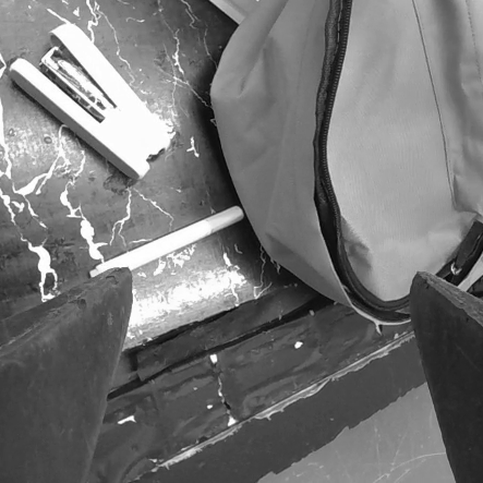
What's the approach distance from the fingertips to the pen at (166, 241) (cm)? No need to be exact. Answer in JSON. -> {"result_cm": 13}
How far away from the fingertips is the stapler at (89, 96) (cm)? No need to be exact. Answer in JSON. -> {"result_cm": 22}
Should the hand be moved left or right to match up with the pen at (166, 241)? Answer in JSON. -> {"result": "left"}
